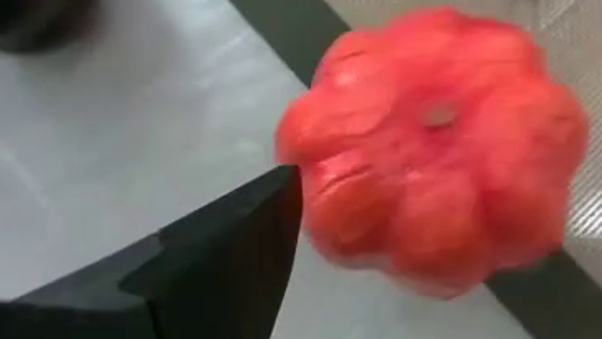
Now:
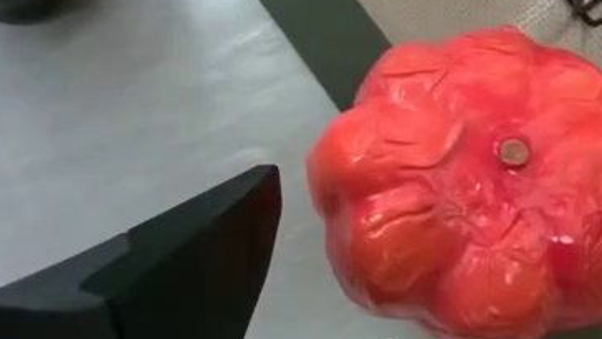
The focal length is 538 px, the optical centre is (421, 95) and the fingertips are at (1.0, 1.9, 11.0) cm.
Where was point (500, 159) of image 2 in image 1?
[429, 121]
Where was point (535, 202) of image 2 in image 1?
[461, 155]
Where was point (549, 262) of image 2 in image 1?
[477, 205]
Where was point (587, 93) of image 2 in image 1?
[509, 55]
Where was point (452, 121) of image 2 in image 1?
[386, 93]
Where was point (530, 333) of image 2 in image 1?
[470, 268]
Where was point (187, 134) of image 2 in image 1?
[186, 136]
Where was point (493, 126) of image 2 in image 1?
[423, 93]
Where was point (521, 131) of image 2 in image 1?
[448, 95]
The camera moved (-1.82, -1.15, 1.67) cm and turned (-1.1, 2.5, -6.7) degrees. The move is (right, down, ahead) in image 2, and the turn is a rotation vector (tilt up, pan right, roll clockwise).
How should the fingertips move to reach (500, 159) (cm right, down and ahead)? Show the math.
Same point in image 1: (429, 121)
Lens distortion: small
Corrected for the turn = (429, 121) rotated by (1.1, -2.5, 6.7) degrees = (403, 110)
Disparity in x = 403 − 500 = -97 px
Pixels from centre = 403 − 421 = -18 px
Depth = (focal length × move right − pixels from centre × move ahead) / disparity = (538 × (-1.82) − (-18) × 1.67) / (-97) = (-979.16 − (-30.06)) / (-97) = -949.1 / (-97) = 9.8 cm
Right of the camera = (x − centre x) × depth / focal length = (500 − 421) × 9.8 / 538 = 1.4 cm
Down from the camera = (y − centre y) × depth / focal length = (159 − 95) × 9.8 / 538 = 1.2 cm
From the fingertips = (right, down, depth) − fingertips = (1.4, 1.2, 9.8) − (1.0, 1.9, 11.0) = (0.4, -0.7, -1.2) cm
Between the fingers? maybe
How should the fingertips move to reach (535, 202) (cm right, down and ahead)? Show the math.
Same point in image 1: (461, 155)
Lens distortion: small
Corrected for the turn = (461, 155) rotated by (1.1, -2.5, 6.7) degrees = (431, 147)
Disparity in x = 431 − 535 = -104 px
Pixels from centre = 431 − 421 = 10 px
Depth = (focal length × move right − pixels from centre × move ahead) / disparity = (538 × (-1.82) − 10 × 1.67) / (-104) = (-979.16 − 16.7) / (-104) = -995.86 / (-104) = 9.6 cm
Right of the camera = (x − centre x) × depth / focal length = (535 − 421) × 9.6 / 538 = 2.0 cm
Down from the camera = (y − centre y) × depth / focal length = (202 − 95) × 9.6 / 538 = 1.9 cm
From the fingertips = (right, down, depth) − fingertips = (2.0, 1.9, 9.6) − (1.0, 1.9, 11.0) = (1.0, 0.0, -1.4) cm
Between the fingers? yes
